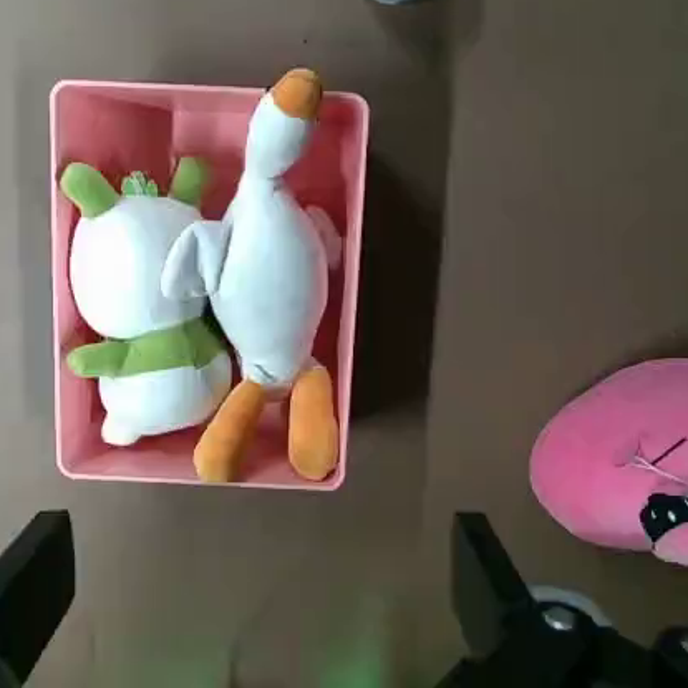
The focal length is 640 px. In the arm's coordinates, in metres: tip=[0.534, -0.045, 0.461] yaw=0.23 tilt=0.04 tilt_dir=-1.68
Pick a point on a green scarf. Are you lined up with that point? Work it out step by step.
Green scarf: at (188, 344)
Where the gripper would land: (299, 289)
Gap right in the picture ≈ -0.091 m
Gap up in the picture ≈ -0.043 m
Picture right, in the arm's axes = (cos(yaw), sin(yaw)) = (cos(0.23), sin(0.23)) = (0.974, 0.228)
Picture up, in the arm's axes = (-sin(yaw), cos(yaw)) = (-0.228, 0.974)
Move = gap right × picture right + gap up × picture up = -0.091 × (0.974, 0.228) + (-0.043) × (-0.228, 0.974) = (-0.079, -0.063) m
Goal = tip + move = (0.534, -0.045) + (-0.079, -0.063) = (0.455, -0.108) m
Length of the move = √((-0.079)² + (-0.063)²) = 0.101 m
Lined up (within 0.02 m)? 0.101 ≥ 0.02, so no
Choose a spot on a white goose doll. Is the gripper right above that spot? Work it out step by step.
White goose doll: at (261, 261)
Where the gripper would land: (299, 289)
Gap right in the picture ≈ -0.030 m
Gap up in the picture ≈ 0.024 m
Picture right, in the arm's axes = (cos(yaw), sin(yaw)) = (cos(0.23), sin(0.23)) = (0.974, 0.228)
Picture up, in the arm's axes = (-sin(yaw), cos(yaw)) = (-0.228, 0.974)
Move = gap right × picture right + gap up × picture up = -0.030 × (0.974, 0.228) + 0.024 × (-0.228, 0.974) = (-0.035, 0.017) m
Goal = tip + move = (0.534, -0.045) + (-0.035, 0.017) = (0.499, -0.028) m
Length of the move = √((-0.035)² + 0.017²) = 0.039 m
Lined up (within 0.02 m)? 0.039 ≥ 0.02, so no
